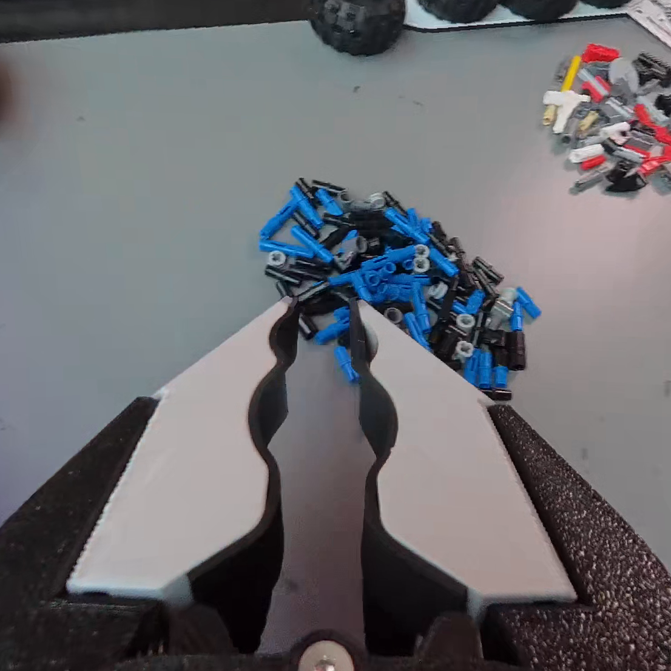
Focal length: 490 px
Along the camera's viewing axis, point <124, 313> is 20cm out.
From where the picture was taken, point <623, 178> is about 27cm away.
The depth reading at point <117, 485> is 8cm.
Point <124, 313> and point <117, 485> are 13cm apart.
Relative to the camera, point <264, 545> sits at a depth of 7cm.
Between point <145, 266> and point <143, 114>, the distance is 9cm.
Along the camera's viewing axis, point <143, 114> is 25cm out.
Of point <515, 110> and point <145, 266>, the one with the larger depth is point <515, 110>.
